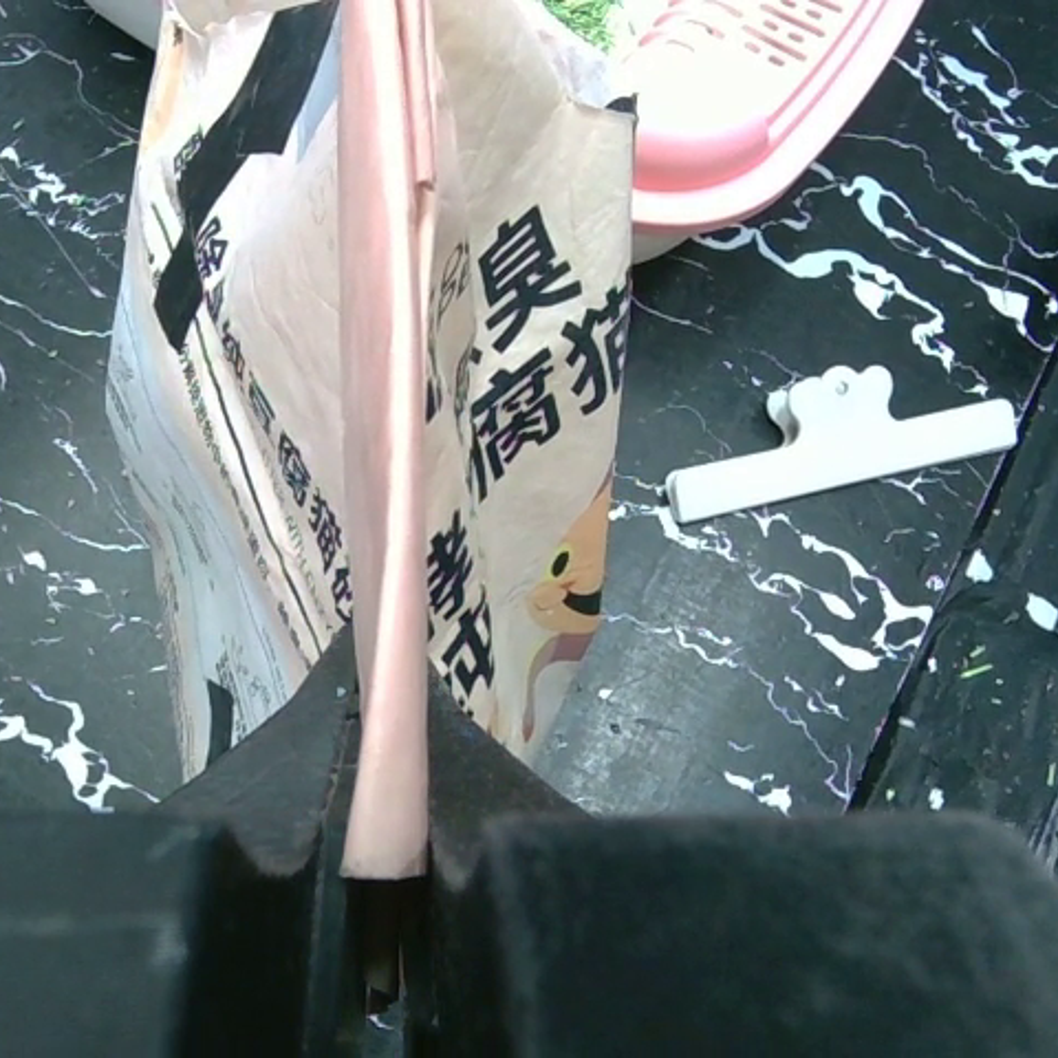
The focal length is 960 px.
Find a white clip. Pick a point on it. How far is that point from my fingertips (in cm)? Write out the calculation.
Where the fingertips would meet: at (379, 652), depth ≈ 14.9 cm
White clip: at (849, 446), depth ≈ 37.6 cm
Ahead = object depth - fingertip depth = 37.6 - 14.9 = 22.7 cm
Right of the fingertips ≈ 18.3 cm
Down from the fingertips ≈ -5.4 cm
Straight-line distance = √(ahead² + right² + down²) = √(22.7² + 18.3² + (-5.4)²) = 29.7 cm
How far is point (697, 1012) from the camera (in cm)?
2.9
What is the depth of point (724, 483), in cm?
37.4
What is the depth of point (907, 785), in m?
0.355
